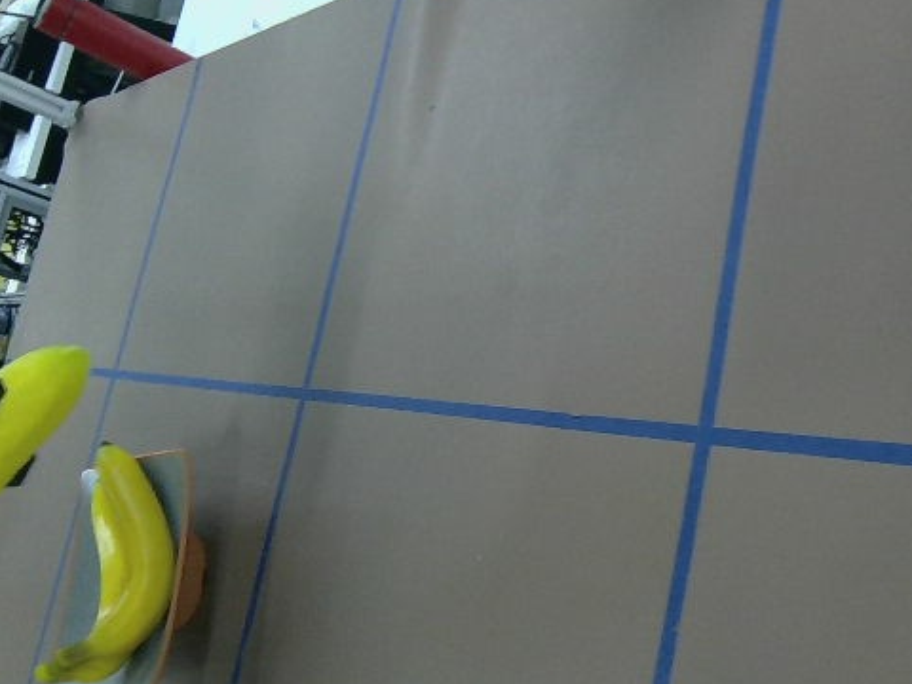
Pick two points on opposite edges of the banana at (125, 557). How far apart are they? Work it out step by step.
True span ≈ 17.0 cm
Opposite edges: (90, 680), (148, 479)
Apparent span = √((148 - 90)² + (680 - 479)²) = 209 px
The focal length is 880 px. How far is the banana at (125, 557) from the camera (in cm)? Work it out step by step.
Distance from the camera = focal length × true span / apparent span = 880 × 17.0 / 209 = 71.6 cm
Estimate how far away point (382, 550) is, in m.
0.639
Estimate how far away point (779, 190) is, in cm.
49.0
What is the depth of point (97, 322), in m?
1.093
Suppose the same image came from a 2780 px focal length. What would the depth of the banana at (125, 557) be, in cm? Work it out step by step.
Distance from the camera = focal length × true span / apparent span = 2780 × 17.0 / 209 = 226.1 cm
